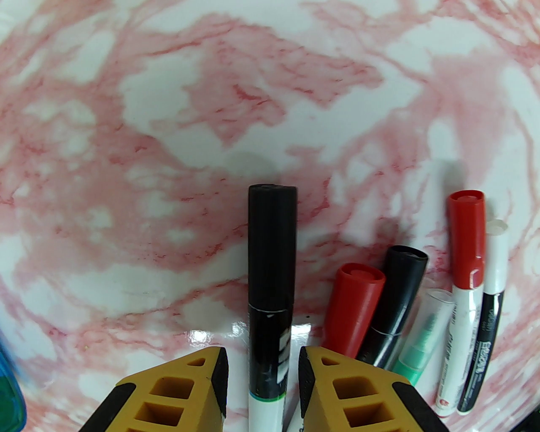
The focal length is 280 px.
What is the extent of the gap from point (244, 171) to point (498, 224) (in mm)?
112

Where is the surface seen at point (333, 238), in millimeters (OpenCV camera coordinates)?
(24, 7, 96)

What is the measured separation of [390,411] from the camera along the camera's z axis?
0.050 m

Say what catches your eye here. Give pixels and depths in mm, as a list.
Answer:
- long black cap [271, 244]: 81 mm
- green pen [430, 320]: 98 mm
- red cap [356, 304]: 87 mm

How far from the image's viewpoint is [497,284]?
3.58 inches

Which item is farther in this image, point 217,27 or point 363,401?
point 217,27

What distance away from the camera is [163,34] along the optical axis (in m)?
0.078

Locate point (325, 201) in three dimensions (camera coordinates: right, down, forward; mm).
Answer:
(21, -5, 93)

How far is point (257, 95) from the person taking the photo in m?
0.085

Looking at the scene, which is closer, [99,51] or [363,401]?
[363,401]

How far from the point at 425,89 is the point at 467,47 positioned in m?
0.041

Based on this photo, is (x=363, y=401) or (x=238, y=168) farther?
(x=238, y=168)

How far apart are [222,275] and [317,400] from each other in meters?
0.053

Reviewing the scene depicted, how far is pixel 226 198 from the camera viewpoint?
0.092 metres

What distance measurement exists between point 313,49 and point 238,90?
1.16 inches

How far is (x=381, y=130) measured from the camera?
3.49 inches

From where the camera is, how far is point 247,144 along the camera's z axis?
0.289 ft

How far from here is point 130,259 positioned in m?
0.095
